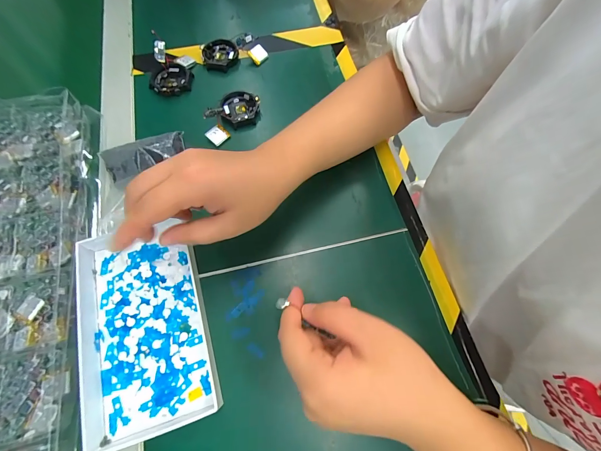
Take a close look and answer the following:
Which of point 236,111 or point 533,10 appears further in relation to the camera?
point 236,111

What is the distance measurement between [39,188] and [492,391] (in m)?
0.494

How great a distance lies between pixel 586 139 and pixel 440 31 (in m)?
0.141

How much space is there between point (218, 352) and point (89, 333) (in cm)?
11.6

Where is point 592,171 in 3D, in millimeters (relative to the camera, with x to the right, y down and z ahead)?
(163, -30, 156)

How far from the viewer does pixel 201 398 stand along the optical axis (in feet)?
0.789

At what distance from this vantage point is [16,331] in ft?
0.835

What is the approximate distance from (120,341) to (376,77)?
351 millimetres

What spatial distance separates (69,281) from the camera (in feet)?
0.883

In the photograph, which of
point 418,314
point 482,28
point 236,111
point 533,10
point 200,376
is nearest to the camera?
point 533,10

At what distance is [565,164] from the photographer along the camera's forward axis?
6.49 inches

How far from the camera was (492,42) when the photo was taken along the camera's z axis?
0.620ft

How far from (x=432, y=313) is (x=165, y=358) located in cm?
25.3

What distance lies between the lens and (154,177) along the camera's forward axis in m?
0.193

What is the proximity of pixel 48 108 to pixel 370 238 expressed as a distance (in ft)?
1.344

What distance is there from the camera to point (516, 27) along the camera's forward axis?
0.568ft

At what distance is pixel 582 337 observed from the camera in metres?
0.166

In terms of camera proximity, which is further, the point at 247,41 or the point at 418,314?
the point at 247,41

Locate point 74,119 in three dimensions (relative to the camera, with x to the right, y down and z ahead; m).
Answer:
(-0.278, -0.131, 0.345)

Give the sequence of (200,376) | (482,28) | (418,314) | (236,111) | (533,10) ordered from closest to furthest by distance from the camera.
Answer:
(533,10) < (482,28) < (200,376) < (418,314) < (236,111)

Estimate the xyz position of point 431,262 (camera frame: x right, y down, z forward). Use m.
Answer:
(0.136, 0.038, 0.289)

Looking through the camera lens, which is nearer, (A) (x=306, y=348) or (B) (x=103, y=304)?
(A) (x=306, y=348)

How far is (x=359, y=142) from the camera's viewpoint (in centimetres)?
29.3
